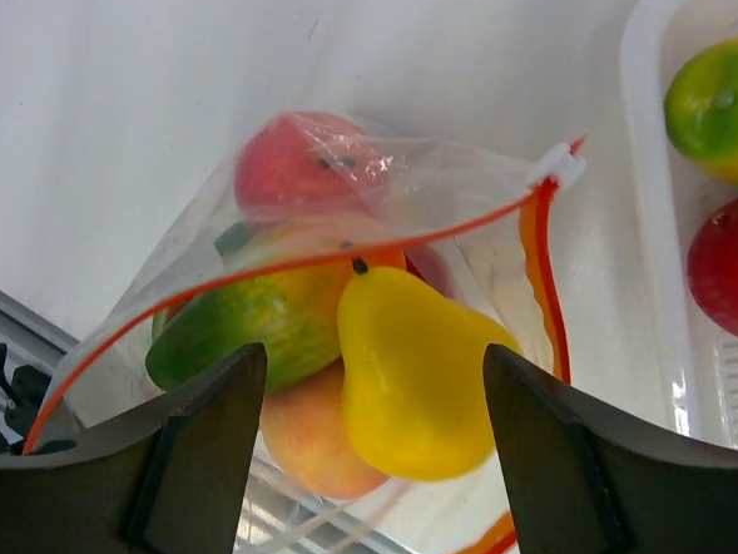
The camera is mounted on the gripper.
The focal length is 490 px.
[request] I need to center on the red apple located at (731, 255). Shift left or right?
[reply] right
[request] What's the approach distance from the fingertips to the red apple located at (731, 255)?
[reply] ~76mm
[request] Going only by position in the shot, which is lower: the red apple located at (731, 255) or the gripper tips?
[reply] the gripper tips
